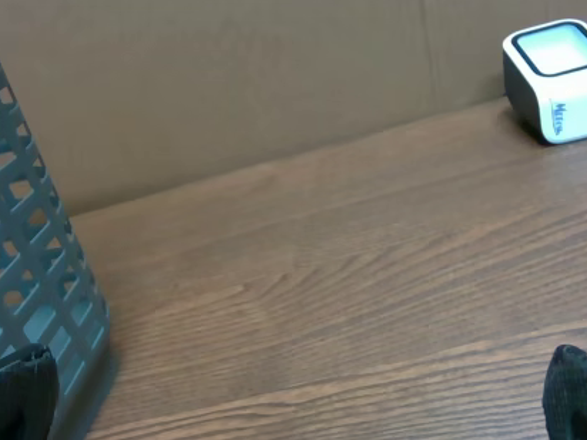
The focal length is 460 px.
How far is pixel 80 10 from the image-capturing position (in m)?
0.545

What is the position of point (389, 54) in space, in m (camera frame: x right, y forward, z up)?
(0.120, 0.569, 0.206)

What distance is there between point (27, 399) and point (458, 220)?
372 millimetres

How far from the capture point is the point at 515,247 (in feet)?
1.164

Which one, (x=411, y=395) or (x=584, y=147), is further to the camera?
(x=584, y=147)

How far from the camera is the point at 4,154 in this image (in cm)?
28.4

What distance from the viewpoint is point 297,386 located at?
301 millimetres

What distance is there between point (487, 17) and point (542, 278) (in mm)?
367

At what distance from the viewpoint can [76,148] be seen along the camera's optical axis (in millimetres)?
637

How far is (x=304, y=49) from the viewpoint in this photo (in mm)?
567

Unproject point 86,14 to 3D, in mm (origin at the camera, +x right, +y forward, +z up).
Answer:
(-249, 547, 247)

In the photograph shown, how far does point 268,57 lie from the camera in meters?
0.572

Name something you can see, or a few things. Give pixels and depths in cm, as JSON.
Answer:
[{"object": "white scanner", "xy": [567, 81], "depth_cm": 43.4}]

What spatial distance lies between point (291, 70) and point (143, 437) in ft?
1.453

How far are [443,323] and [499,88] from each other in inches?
15.79

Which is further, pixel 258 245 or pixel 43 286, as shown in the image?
pixel 258 245

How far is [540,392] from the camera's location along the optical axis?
0.296 feet

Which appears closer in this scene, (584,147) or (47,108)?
(584,147)
